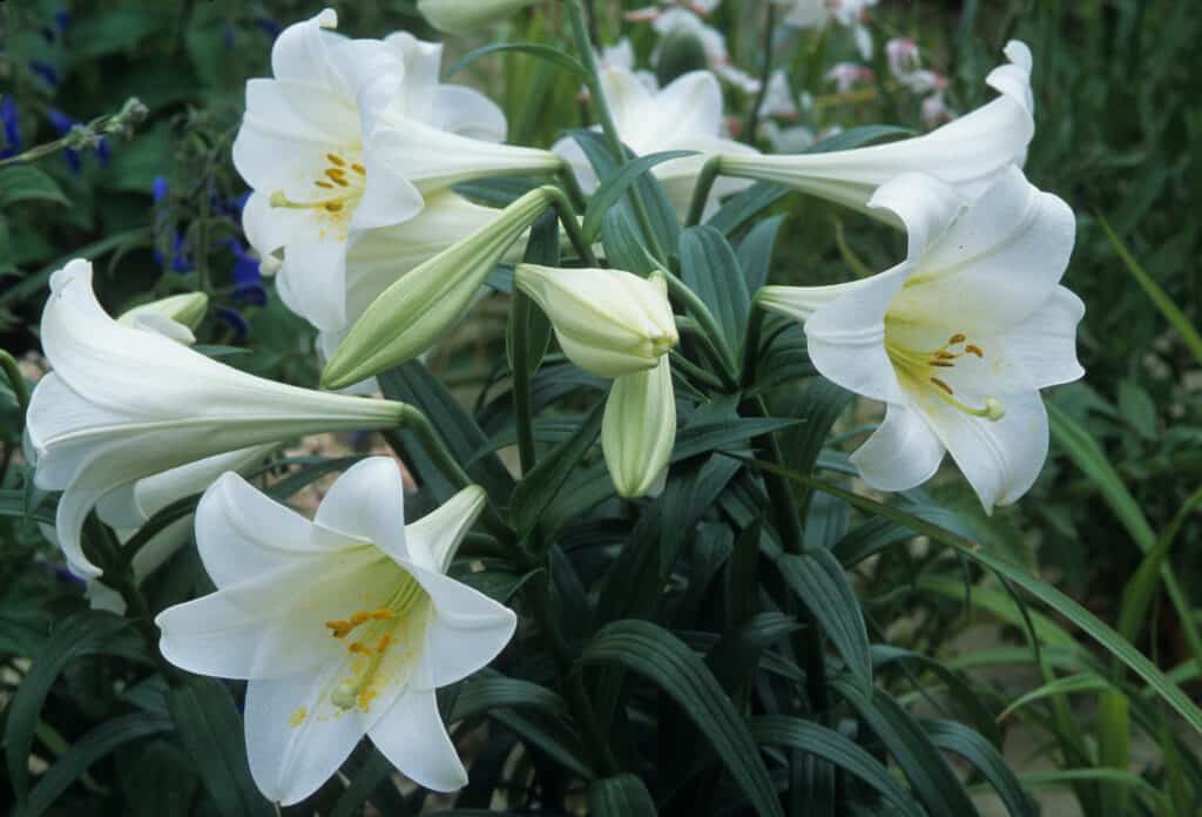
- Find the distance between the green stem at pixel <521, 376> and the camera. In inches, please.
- I'd estimate 33.7 in.
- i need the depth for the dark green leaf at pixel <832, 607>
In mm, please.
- Roughly 894 mm.
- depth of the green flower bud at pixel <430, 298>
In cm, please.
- 80.8 cm, roughly.
